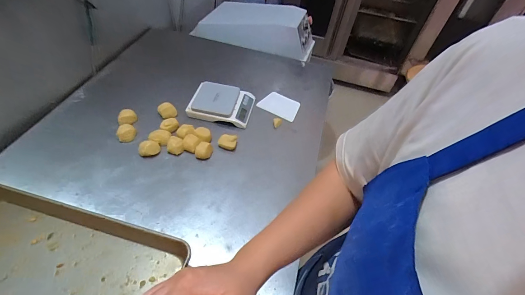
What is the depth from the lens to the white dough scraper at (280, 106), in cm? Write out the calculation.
Edge pixels: (258, 101), (294, 118)
Physical size across the line of sight: about 13.2 cm
Apparent size = sqrt((294 - 258)^2 + (118 - 101)^2) = 40 px
Focal length: about 270 px
Distance from the camera = focal length * physical size / apparent size = 270 * 13.2 / 40 = 89.1 cm
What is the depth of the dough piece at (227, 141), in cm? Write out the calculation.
Edge pixels: (217, 142), (237, 142)
Physical size across the line of sight: about 5.5 cm
Apparent size = 237 - 217 = 20 px
Distance from the camera = focal length * physical size / apparent size = 270 * 5.5 / 20 = 74.2 cm
